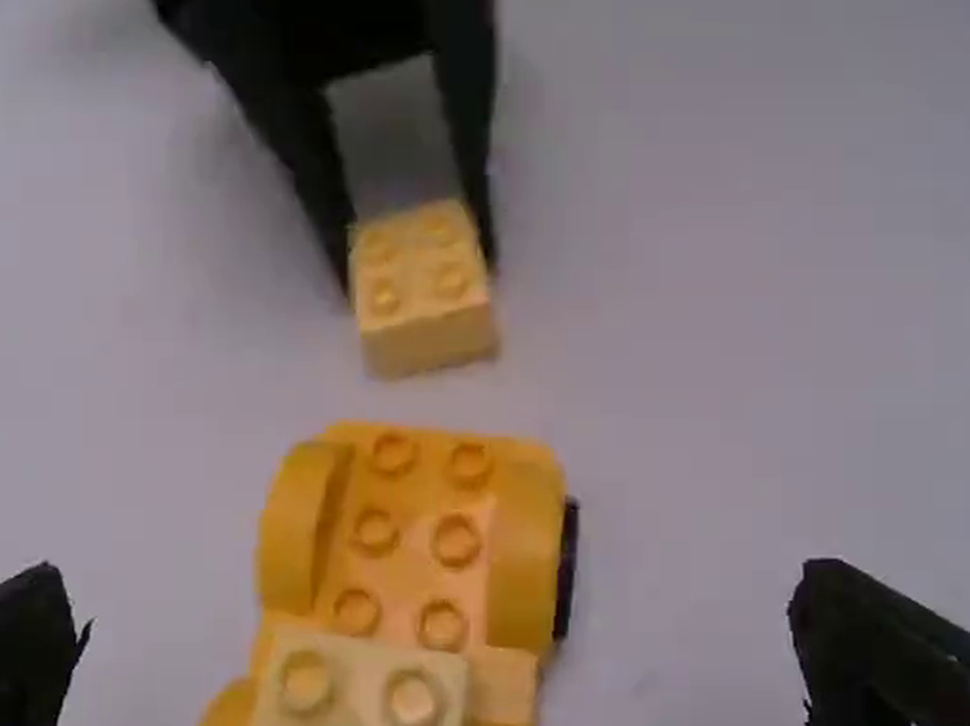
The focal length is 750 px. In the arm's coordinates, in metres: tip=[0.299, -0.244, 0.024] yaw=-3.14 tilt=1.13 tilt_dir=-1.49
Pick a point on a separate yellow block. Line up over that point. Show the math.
Separate yellow block: at (419, 274)
Going straight down, the gripper lands at: (463, 656)
Gap right in the picture ≈ -0.011 m
Gap up in the picture ≈ 0.093 m
Picture right, in the arm's axes = (cos(yaw), sin(yaw)) = (cos(-3.14), sin(-3.14)) = (-1.000, -0.002)
Picture up, in the arm's axes = (-sin(yaw), cos(yaw)) = (0.002, -1.000)
Move = gap right × picture right + gap up × picture up = -0.011 × (-1.000, -0.002) + 0.093 × (0.002, -1.000) = (0.011, -0.093) m
Target = tip + move = (0.299, -0.244) + (0.011, -0.093) = (0.310, -0.337) m
Length of the move = √(0.011² + (-0.093)²) = 0.094 m
Lined up before the move (within 0.02 m)? 0.094 ≥ 0.02, so no
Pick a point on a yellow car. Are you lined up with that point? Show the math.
Yellow car: at (419, 550)
Going straight down, the gripper lands at: (463, 656)
Gap right in the picture ≈ -0.010 m
Gap up in the picture ≈ 0.023 m
Picture right, in the arm's axes = (cos(yaw), sin(yaw)) = (cos(-3.14), sin(-3.14)) = (-1.000, -0.002)
Picture up, in the arm's axes = (-sin(yaw), cos(yaw)) = (0.002, -1.000)
Move = gap right × picture right + gap up × picture up = -0.010 × (-1.000, -0.002) + 0.023 × (0.002, -1.000) = (0.010, -0.023) m
Target = tip + move = (0.299, -0.244) + (0.010, -0.023) = (0.309, -0.267) m
Length of the move = √(0.010² + (-0.023)²) = 0.025 m
Lined up (within 0.02 m)? 0.025 ≥ 0.02, so no
